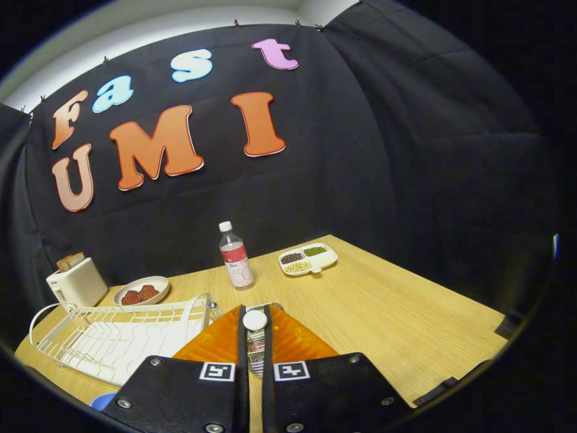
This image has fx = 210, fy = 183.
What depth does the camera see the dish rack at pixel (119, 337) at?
0.263 m
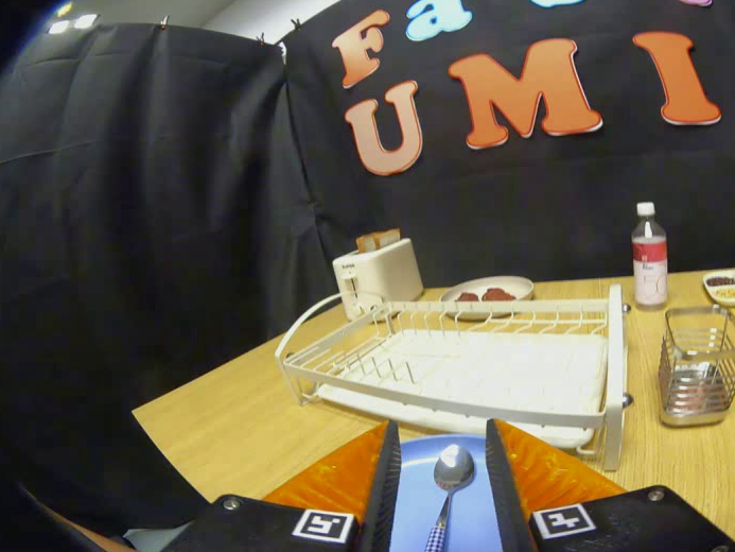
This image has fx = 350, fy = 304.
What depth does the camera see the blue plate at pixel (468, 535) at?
0.174 m
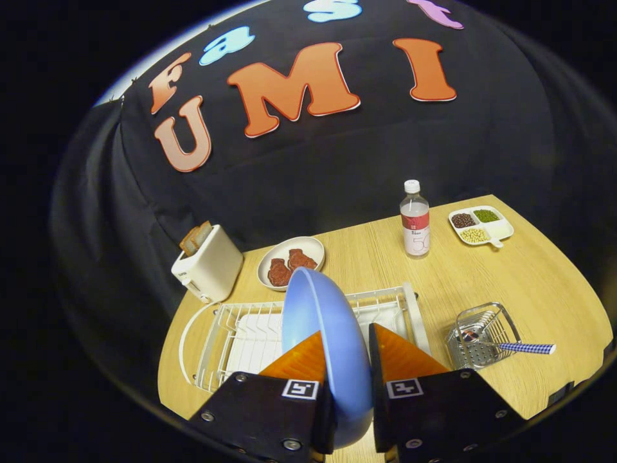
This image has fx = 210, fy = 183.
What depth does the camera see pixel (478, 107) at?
0.365 m
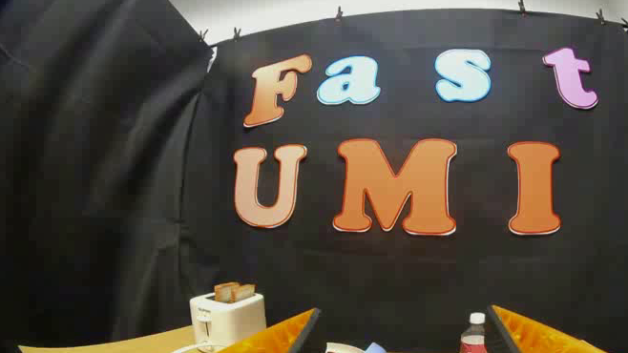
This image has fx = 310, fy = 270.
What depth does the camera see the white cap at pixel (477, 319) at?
0.459 m
